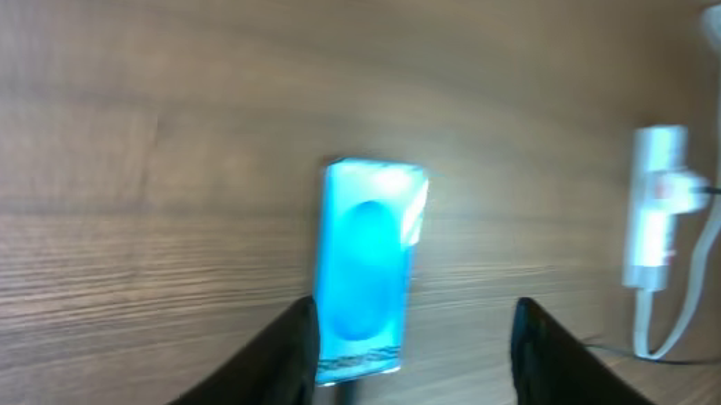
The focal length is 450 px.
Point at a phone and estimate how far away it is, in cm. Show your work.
Position in the image: (375, 190)
Edges: (359, 376), (378, 161)
Size in pixels = √((378 − 359)² + (376 − 161)²) = 216 px
True size ≈ 14.5 cm
Depth = focal length × true size / size in pixels = 450 × 14.5 / 216 = 30.2 cm
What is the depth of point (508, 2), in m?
0.390
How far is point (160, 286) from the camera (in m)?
0.231
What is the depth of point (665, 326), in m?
0.625
